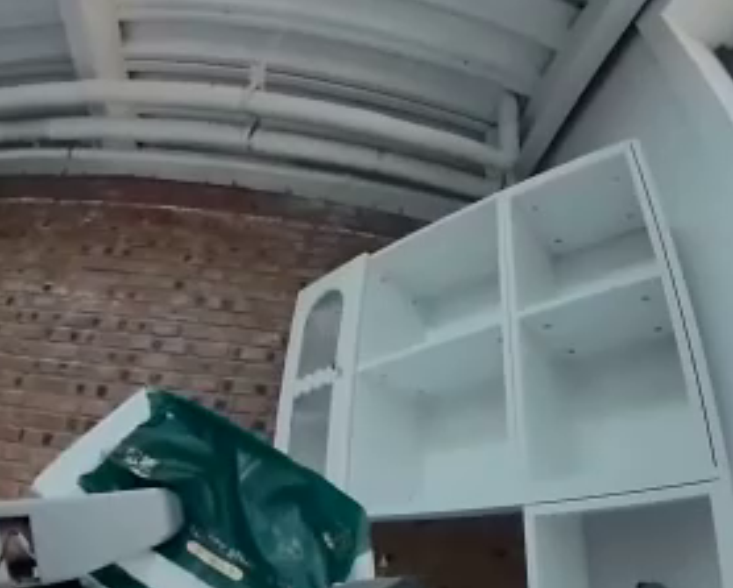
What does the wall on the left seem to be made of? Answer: It seems to be made of bricks.
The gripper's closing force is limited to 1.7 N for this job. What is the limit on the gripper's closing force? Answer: The closing force is limited to 1.7 N.
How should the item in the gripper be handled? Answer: Hold it gently but firmly, so the soft wrapping doesn't tear or slip.
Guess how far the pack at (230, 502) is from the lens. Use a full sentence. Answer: The scene depth at the pack at (230, 502) is 180 millimetres.
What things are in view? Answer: Green and white pack, white shelves, brick wall, ceiling pipes, gripper
